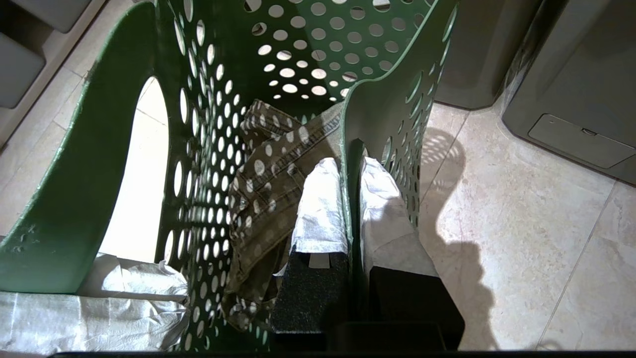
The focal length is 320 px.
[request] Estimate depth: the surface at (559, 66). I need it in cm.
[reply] Around 48.3 cm
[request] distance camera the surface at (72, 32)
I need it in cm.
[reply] Around 124.2 cm
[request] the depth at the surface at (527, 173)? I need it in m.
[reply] Around 0.724 m
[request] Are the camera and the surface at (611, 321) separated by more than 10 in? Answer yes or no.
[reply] Yes
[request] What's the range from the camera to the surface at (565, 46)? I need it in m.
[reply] Around 0.447 m
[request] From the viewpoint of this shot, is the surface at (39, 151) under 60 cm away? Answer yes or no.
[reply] No
